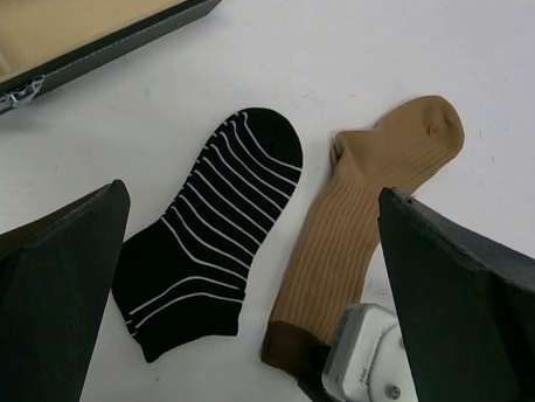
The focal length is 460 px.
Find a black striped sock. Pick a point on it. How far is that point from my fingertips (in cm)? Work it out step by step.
Where the fingertips would meet: at (251, 195), depth ≈ 14.9 cm
Black striped sock: at (181, 275), depth ≈ 30.7 cm
Ahead = object depth - fingertip depth = 30.7 - 14.9 = 15.8 cm
Right of the fingertips ≈ -5.3 cm
Down from the fingertips ≈ 7.3 cm
Distance = √(ahead² + right² + down²) = √(15.8² + (-5.3)² + 7.3²) = 18.2 cm
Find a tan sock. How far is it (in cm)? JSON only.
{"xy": [417, 137], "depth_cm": 47.0}
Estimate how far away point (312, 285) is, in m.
0.362
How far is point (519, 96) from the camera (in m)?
0.639
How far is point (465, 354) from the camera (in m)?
0.083
